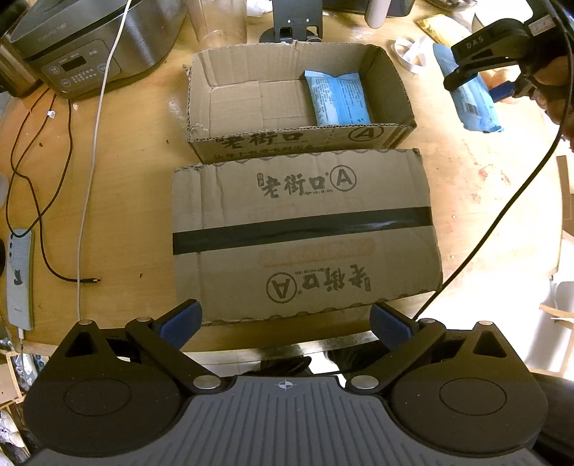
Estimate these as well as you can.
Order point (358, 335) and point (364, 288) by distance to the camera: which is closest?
Point (364, 288)
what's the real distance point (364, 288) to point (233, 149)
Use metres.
About 0.176 m
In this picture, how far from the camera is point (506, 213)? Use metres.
About 0.316 m
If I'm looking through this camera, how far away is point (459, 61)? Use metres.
About 0.162 m
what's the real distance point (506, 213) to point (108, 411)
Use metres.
About 0.487 m
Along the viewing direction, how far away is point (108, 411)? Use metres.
About 0.041 m
